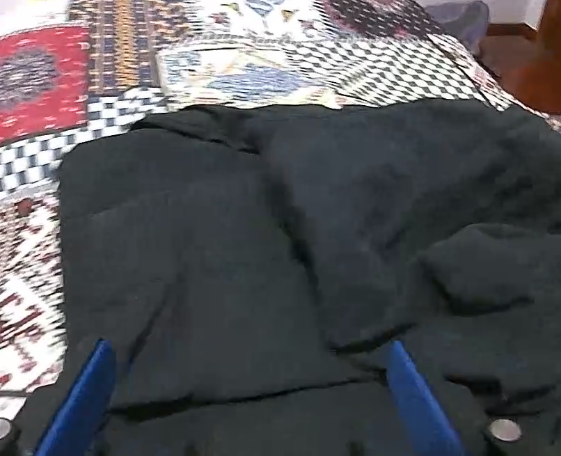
<question>The spot at pixel [356, 374] is it farther from camera than the spot at pixel [273, 63]?
1. No 2. Yes</question>
<answer>1</answer>
<question>The spot at pixel [420, 397] is it farther from camera than the spot at pixel [285, 418]?
1. Yes 2. No</question>
<answer>2</answer>
<question>The spot at pixel [179, 156] is it farther from camera than the spot at pixel [197, 361]?
1. Yes 2. No</question>
<answer>1</answer>
